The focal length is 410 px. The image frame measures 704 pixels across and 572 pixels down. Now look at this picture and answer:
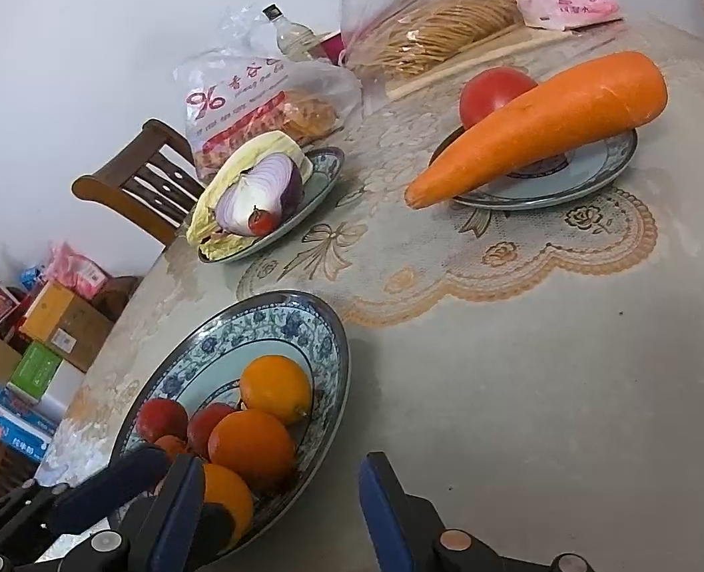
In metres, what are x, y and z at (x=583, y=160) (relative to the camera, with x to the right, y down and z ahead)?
(0.141, -0.080, 0.213)

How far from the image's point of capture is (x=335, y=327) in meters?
0.199

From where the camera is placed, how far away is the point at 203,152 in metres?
0.581

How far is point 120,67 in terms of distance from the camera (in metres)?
1.031

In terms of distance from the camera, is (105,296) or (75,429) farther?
(105,296)

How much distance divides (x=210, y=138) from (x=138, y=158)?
42.5 cm

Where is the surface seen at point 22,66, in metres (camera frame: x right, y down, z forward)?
(-1.105, -0.882, 0.966)

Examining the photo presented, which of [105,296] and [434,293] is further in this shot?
[105,296]

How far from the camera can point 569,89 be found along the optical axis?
7.24 inches

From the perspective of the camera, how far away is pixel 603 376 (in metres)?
0.131

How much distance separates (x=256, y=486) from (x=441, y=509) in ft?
0.240

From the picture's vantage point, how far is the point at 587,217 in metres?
0.192

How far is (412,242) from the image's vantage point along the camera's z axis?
0.254 metres

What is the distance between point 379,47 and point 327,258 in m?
0.419

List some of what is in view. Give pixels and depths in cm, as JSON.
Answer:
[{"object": "blue-and-white plate", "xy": [217, 337], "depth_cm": 26.7}]

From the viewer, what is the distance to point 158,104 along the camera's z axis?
3.723ft

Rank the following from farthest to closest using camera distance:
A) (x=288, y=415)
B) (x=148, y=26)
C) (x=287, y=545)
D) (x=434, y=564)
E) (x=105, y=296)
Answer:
(x=105, y=296), (x=148, y=26), (x=288, y=415), (x=287, y=545), (x=434, y=564)

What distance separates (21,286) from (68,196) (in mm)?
685
